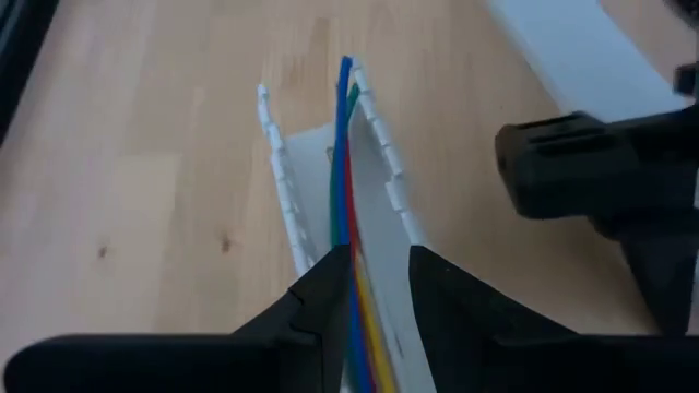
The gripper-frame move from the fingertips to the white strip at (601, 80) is 12.7 cm right, 5.1 cm up and 10.8 cm forward.
